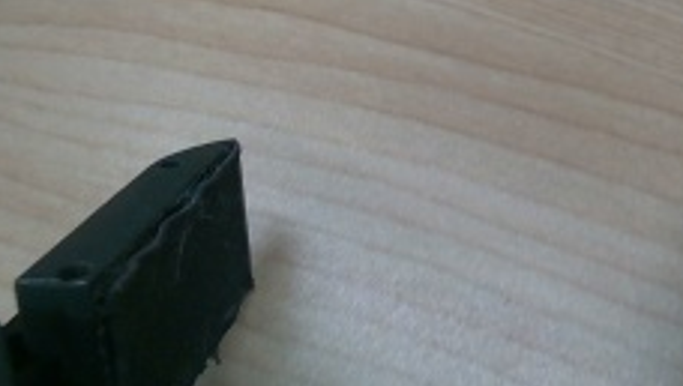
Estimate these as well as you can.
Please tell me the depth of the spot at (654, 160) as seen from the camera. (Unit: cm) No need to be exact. 10 centimetres
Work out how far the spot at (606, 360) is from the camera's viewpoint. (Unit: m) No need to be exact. 0.09 metres
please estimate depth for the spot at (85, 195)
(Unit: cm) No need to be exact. 11 centimetres
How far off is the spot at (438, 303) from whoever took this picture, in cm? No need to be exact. 10 centimetres
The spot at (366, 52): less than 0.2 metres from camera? yes
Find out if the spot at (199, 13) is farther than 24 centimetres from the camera no
